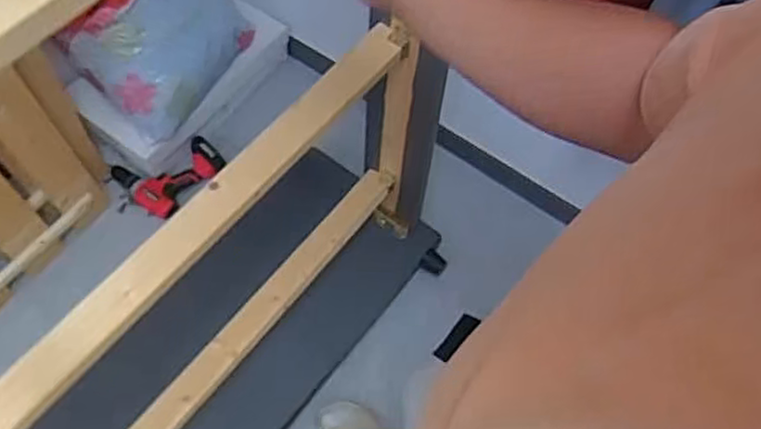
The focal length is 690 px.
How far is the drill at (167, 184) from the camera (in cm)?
160.8
